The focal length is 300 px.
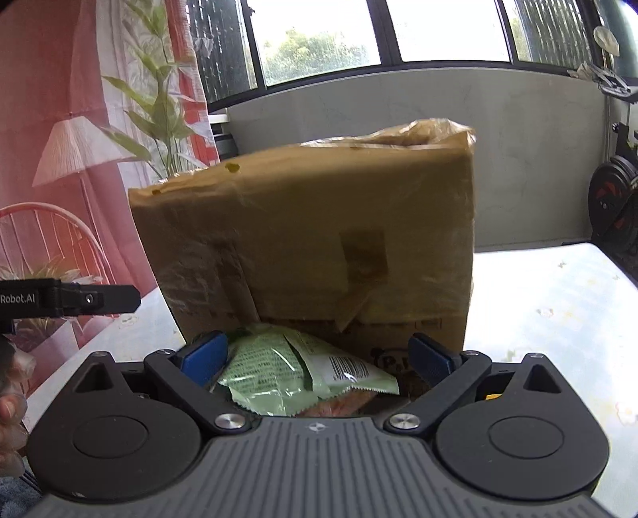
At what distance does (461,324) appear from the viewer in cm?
19.7

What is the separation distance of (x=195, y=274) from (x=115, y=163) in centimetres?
49.4

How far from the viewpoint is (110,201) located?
51.7 centimetres

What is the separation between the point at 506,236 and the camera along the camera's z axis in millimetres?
1447

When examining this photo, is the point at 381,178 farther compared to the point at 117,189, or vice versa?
the point at 117,189

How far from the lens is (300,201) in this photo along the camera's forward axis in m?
0.184

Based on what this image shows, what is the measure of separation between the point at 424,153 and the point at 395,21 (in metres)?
1.633

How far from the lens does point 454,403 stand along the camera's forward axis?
63mm

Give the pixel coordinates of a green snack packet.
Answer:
(279,371)

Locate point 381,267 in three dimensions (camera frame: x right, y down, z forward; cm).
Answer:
(4.2, 0.2, 19.3)

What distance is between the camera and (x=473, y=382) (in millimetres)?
69

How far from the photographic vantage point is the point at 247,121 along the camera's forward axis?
56.70 inches

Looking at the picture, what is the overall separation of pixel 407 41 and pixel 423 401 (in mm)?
1732

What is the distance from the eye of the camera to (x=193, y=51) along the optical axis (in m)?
0.701

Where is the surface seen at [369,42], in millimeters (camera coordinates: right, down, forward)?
(272, -1180, 1248)

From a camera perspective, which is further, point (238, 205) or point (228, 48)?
point (228, 48)

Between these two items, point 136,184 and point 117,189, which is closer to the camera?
point 117,189

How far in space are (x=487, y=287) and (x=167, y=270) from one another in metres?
0.403

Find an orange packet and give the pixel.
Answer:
(339, 405)
